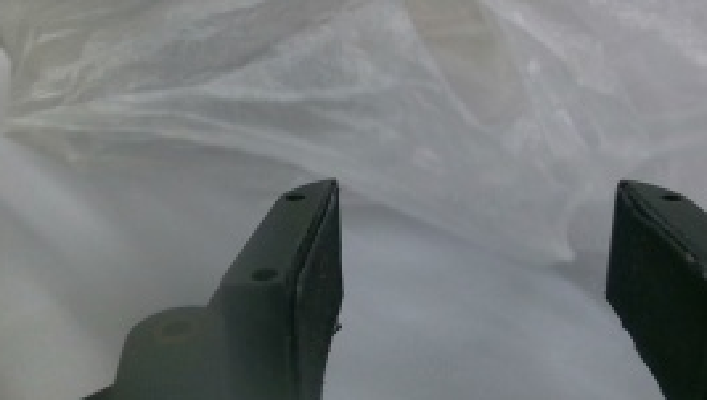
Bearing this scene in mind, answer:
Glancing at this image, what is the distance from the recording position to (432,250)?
0.191 metres

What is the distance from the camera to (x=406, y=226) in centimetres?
20.0

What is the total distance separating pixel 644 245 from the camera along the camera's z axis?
0.079 meters

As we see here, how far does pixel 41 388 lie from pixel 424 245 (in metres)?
0.124

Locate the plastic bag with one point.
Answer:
(422, 70)

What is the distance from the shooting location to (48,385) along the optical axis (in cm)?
18.5

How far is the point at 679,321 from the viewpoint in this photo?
2.80 inches

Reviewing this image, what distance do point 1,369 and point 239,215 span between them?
3.36 inches

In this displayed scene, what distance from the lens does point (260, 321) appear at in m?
0.070

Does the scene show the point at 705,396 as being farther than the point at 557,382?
No

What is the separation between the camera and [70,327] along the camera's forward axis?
0.654 ft

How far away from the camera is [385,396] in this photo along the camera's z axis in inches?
6.29

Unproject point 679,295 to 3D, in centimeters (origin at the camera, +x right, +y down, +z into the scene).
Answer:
(4.3, 1.3, 7.1)

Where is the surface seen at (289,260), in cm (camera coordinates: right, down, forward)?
(-0.8, 0.8, 7.4)

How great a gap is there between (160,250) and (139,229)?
1.6 centimetres

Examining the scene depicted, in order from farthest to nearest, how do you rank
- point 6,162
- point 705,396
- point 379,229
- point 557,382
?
point 6,162, point 379,229, point 557,382, point 705,396

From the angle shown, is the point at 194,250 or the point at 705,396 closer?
the point at 705,396

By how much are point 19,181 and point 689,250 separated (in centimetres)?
26.3
